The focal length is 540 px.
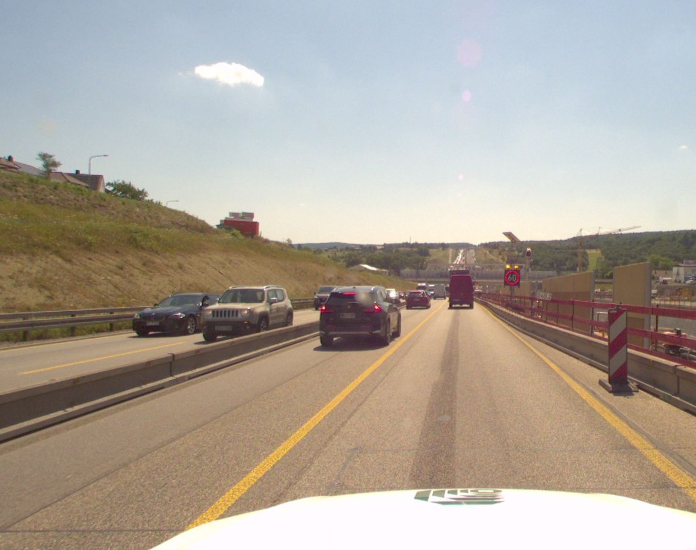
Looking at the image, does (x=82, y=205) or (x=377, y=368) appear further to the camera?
(x=82, y=205)

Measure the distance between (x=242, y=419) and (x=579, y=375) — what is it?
5.37 metres

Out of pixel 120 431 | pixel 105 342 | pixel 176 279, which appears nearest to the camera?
pixel 120 431

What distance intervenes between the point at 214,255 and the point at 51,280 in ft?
87.2

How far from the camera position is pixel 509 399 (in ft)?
22.8

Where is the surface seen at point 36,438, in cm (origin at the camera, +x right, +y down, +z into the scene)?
(-316, 170, 634)

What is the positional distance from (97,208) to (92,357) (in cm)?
4941

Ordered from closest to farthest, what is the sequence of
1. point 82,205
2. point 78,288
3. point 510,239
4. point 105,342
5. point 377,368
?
point 377,368, point 105,342, point 78,288, point 510,239, point 82,205

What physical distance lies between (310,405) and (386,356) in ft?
16.9

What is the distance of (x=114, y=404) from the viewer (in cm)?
793

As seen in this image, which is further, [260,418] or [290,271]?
[290,271]

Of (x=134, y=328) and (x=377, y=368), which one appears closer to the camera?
(x=377, y=368)

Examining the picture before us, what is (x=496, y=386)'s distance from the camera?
7.99 meters

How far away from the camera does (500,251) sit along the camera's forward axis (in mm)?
46759

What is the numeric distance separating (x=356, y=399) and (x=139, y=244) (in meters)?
37.2

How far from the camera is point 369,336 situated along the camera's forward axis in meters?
13.4

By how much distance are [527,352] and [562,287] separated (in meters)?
31.3

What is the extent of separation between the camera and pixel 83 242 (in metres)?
35.4

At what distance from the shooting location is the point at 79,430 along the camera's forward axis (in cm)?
661

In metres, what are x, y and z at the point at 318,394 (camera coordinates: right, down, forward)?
(-0.35, 1.72, 8.01)

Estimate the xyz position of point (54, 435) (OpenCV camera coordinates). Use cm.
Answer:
(-302, 170, 640)

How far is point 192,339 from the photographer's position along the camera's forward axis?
18661mm

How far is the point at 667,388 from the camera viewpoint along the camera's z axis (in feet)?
21.4
